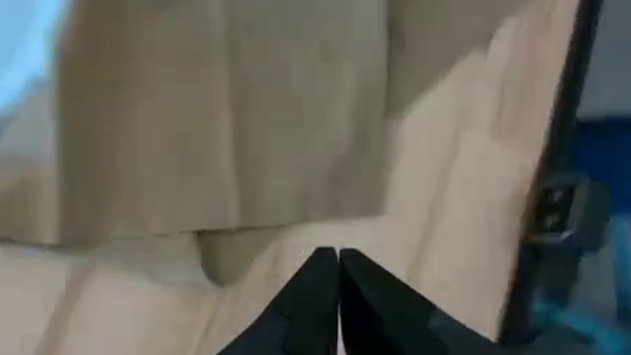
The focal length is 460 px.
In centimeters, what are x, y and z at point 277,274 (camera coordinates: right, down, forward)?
(-2.6, 6.6, 31.2)

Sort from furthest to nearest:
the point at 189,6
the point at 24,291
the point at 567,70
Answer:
the point at 567,70 > the point at 189,6 > the point at 24,291

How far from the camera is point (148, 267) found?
0.300 metres

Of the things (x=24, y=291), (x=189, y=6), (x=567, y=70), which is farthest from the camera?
(x=567, y=70)

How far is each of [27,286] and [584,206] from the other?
0.361 m

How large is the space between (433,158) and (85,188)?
0.803ft

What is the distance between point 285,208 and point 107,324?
14.0cm

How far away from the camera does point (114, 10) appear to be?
322 mm

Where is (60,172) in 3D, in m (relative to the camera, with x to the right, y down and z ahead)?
(-0.172, -0.003, 0.300)

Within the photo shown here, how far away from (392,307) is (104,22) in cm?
32.2

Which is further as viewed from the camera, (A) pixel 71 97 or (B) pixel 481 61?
(B) pixel 481 61

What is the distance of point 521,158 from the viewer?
1.155 ft

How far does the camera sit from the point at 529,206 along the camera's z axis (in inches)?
13.66

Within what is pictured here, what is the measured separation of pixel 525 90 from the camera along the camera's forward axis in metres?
0.361

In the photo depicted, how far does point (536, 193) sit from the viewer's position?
34.4 cm

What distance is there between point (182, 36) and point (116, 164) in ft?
0.335

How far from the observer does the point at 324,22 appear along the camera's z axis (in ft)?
1.129

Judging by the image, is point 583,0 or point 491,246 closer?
point 491,246

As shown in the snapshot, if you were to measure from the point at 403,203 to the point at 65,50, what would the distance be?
26.1 cm

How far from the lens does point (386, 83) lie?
344 millimetres

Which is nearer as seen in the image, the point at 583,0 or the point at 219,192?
the point at 219,192

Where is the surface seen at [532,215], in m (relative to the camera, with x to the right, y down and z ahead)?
(0.156, 0.027, 0.336)

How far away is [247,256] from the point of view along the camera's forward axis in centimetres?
31.1
